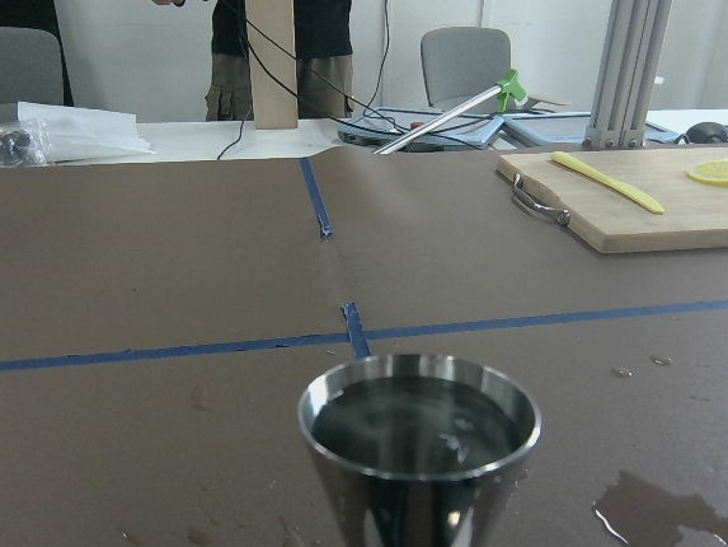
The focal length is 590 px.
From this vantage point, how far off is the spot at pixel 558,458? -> Its depth is about 27.3 cm.
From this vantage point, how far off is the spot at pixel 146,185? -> Its depth is about 61.6 cm.
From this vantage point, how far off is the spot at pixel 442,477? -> Its depth is about 15.2 cm.
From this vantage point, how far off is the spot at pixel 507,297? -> Its depth is about 41.2 cm.
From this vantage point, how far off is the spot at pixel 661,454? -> Its depth is about 27.5 cm.
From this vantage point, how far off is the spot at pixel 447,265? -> Its depth is about 45.4 cm.
